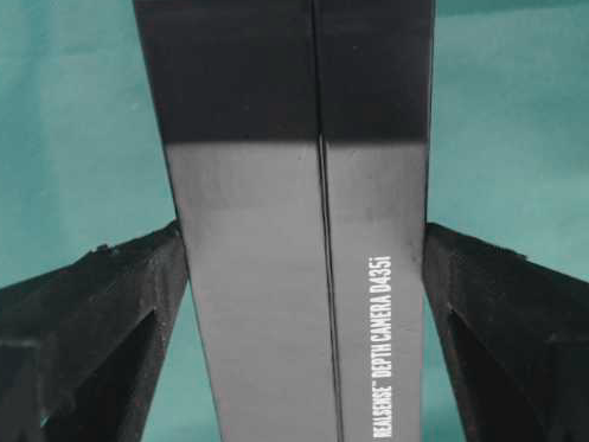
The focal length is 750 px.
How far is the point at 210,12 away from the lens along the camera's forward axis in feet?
0.418

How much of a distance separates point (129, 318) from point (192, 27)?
0.051m

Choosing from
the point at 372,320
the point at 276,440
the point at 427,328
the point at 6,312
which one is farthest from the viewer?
the point at 427,328

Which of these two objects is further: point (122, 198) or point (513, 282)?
point (122, 198)

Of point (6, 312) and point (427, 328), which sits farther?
point (427, 328)

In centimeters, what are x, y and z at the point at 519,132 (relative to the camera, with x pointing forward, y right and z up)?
(30.2, 9.1, 3.6)

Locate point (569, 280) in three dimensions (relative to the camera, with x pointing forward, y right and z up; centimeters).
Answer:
(11.5, 4.2, -0.9)

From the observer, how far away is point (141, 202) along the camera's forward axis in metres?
0.312

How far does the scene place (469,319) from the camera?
12.9cm

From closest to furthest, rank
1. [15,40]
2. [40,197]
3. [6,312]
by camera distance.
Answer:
[6,312] → [15,40] → [40,197]

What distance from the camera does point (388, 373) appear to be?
17.6 cm

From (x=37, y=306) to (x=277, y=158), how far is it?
0.184 feet

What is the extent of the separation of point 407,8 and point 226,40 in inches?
1.24

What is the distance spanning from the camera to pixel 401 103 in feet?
0.450

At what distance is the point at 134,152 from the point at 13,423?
0.219 m

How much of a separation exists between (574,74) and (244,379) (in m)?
0.190

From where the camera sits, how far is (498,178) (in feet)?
1.025

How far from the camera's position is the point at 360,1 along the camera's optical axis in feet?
0.413

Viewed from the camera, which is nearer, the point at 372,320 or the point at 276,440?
the point at 372,320

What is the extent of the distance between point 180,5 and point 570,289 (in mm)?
78

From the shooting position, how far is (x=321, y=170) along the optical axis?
147 millimetres

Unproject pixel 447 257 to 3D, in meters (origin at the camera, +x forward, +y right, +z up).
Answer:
(0.138, 0.028, -0.007)

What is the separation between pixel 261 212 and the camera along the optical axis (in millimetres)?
153
